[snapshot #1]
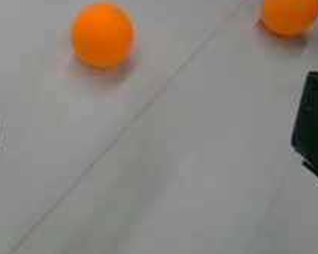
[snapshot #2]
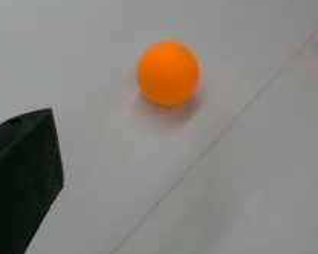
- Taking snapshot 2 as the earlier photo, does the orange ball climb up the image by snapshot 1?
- yes
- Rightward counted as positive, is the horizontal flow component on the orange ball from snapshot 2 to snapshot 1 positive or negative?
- negative
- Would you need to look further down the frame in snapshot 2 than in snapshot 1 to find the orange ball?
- yes
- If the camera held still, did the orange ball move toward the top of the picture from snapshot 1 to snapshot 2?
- no
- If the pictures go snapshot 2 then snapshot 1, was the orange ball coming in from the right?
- yes
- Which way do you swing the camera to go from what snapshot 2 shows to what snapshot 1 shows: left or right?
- right
